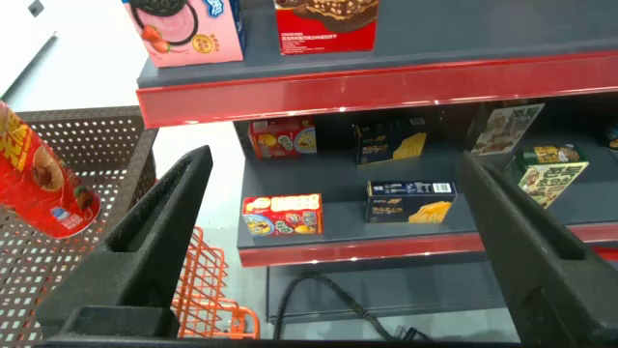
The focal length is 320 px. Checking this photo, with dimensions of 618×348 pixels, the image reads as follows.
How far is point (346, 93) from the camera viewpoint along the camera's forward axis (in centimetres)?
30.5

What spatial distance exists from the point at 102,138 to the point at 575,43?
20.03 inches

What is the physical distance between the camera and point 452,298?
0.89 m

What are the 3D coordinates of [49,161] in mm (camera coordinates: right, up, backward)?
(-246, 14, -302)

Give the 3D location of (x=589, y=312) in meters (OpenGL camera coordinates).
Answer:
(0.057, -0.028, -0.065)

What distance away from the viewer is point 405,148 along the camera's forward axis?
687 millimetres

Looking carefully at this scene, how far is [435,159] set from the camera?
2.345 ft

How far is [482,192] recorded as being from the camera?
10.8 centimetres

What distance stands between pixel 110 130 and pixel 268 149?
36.1 centimetres

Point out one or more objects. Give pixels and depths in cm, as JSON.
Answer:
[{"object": "dark perforated cart basket", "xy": [93, 135], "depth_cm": 37.3}]

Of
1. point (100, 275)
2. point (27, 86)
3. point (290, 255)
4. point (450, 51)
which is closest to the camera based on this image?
point (100, 275)

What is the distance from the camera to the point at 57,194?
1.009ft

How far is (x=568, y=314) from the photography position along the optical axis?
0.07 meters

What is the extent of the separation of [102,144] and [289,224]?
0.32 m

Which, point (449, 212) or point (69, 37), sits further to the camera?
point (69, 37)

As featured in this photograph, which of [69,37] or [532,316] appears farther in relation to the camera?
[69,37]

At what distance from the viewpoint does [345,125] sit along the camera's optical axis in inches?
26.92

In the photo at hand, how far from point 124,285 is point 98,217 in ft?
1.16
